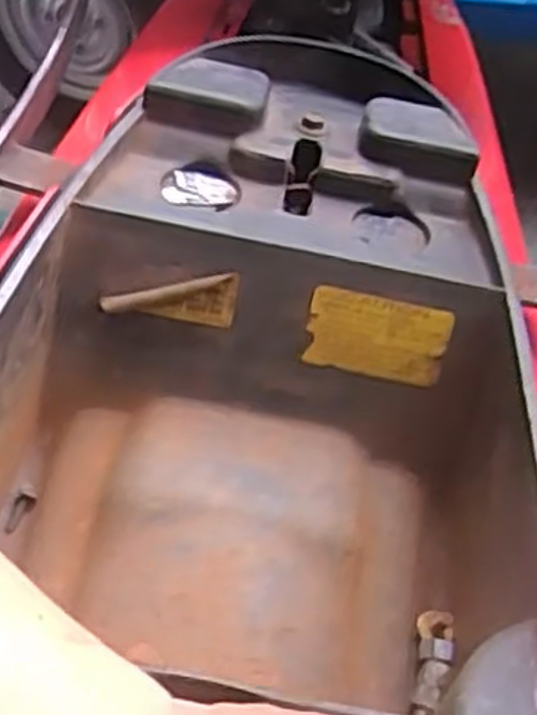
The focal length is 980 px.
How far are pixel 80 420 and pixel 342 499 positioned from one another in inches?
4.56

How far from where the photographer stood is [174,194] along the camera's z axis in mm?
419

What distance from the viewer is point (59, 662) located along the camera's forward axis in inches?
9.13

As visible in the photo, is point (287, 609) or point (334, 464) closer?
point (287, 609)

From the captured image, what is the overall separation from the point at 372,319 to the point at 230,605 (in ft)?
0.411

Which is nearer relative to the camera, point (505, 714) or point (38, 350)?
point (505, 714)

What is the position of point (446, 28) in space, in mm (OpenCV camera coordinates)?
(99, -182, 543)

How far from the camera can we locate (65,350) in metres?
0.416

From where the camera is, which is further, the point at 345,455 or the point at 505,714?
the point at 345,455

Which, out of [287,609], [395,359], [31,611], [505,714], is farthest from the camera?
[395,359]

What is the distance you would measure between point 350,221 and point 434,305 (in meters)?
0.059

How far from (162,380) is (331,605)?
0.383 ft

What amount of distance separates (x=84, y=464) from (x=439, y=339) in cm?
15.4

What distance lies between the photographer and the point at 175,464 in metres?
0.392

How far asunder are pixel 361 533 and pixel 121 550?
9.7cm

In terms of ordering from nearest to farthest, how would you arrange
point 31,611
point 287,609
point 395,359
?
point 31,611 → point 287,609 → point 395,359

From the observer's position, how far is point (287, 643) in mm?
351

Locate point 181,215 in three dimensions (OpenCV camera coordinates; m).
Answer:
(-0.035, -0.058, 0.403)

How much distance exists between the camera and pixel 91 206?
15.42 inches

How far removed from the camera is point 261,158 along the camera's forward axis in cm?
42.6

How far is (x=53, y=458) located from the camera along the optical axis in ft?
1.360

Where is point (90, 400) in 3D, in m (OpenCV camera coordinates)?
(-0.075, 0.019, 0.418)

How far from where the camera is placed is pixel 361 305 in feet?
1.289
